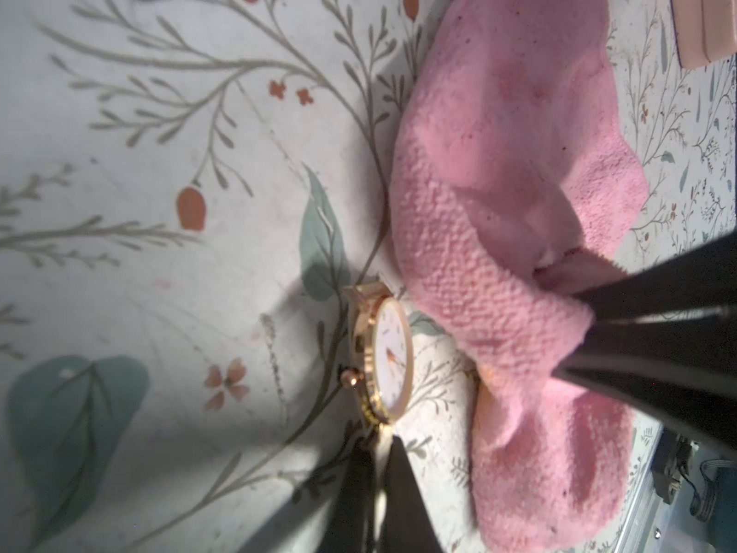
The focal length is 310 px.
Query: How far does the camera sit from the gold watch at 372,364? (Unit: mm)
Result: 82 mm.
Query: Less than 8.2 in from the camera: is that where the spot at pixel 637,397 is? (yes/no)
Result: Yes
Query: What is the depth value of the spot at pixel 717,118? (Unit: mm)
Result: It's roughly 304 mm from the lens.
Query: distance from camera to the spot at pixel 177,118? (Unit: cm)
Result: Roughly 6.4 cm from the viewpoint.
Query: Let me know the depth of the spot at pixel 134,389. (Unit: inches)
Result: It's roughly 2.5 in from the lens.
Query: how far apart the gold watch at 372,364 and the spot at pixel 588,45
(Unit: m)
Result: roughly 0.147 m
